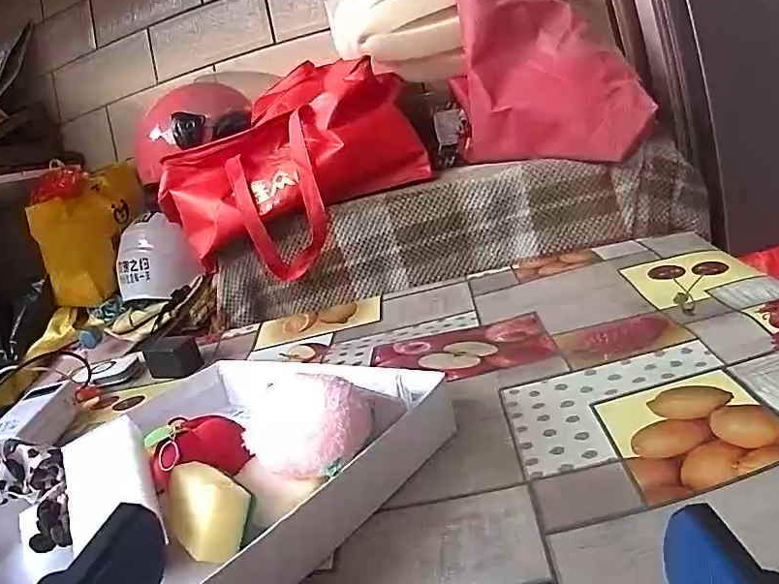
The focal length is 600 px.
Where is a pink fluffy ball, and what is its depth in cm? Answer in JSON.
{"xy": [311, 422], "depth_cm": 30.7}
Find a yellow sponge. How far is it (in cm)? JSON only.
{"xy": [208, 506], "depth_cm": 28.6}
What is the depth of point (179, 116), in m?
0.922
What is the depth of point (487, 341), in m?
0.543
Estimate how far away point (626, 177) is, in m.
0.750
